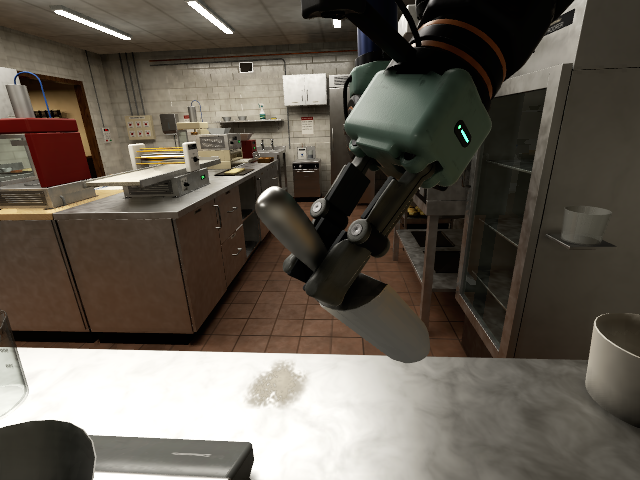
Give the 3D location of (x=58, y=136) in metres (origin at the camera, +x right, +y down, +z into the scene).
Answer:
(-1.556, -0.616, 1.930)

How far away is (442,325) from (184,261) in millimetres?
1690

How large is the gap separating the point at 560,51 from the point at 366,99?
3.915 ft

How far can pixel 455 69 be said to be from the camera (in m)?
0.170

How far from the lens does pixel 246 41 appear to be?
5192 millimetres

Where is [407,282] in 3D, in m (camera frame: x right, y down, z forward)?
(0.749, 0.364, 2.777)

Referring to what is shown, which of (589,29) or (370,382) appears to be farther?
(589,29)

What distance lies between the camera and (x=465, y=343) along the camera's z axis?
6.300ft

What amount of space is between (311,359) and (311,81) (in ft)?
18.032

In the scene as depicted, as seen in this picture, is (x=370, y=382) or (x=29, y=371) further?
(x=29, y=371)

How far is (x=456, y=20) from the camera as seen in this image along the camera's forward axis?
0.179m

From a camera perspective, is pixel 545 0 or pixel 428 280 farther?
pixel 428 280

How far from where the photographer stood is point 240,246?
2849 mm

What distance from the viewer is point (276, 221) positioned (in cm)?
16.8

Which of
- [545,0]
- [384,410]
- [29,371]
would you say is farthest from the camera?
[29,371]

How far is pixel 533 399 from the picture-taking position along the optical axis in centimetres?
50.0

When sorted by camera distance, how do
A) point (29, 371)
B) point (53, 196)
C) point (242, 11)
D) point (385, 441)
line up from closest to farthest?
point (385, 441), point (29, 371), point (53, 196), point (242, 11)

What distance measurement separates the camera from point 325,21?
432.8 centimetres

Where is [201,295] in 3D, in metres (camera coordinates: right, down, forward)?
(-0.758, 0.355, 2.075)

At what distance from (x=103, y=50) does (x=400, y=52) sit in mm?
7143

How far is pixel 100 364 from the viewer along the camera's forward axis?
23.90 inches

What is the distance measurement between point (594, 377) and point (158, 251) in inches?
74.21

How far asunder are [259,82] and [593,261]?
571.1 cm
